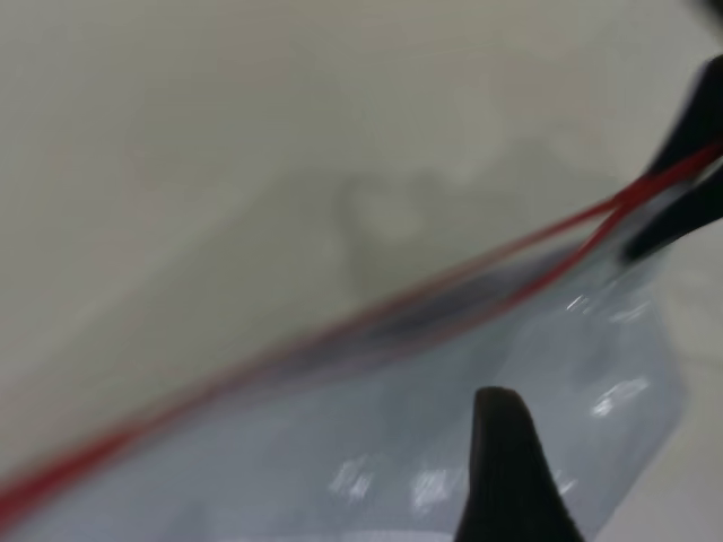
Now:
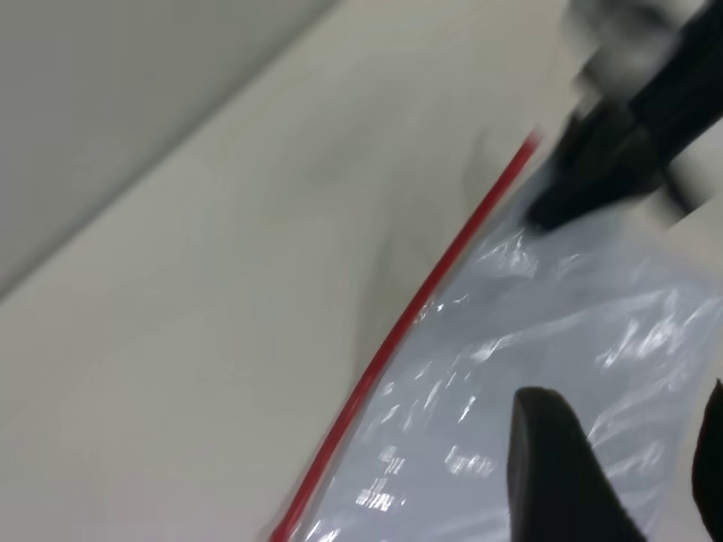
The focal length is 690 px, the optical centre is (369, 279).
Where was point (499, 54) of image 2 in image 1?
out of view
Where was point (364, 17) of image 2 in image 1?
out of view
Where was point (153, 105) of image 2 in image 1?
out of view
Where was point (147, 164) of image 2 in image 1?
out of view
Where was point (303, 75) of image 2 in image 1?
out of view
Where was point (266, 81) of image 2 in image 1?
out of view
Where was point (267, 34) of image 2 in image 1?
out of view
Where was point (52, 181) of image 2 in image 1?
out of view
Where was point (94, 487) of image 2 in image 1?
out of view
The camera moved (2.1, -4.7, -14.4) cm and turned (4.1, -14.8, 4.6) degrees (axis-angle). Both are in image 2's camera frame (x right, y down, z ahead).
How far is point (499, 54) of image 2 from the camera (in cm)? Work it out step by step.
Same point in image 1: out of view, so can't triangulate
Depth ≈ 62.8 cm
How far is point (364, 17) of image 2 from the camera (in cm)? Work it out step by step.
Same point in image 1: out of view, so can't triangulate
Depth ≈ 63.3 cm
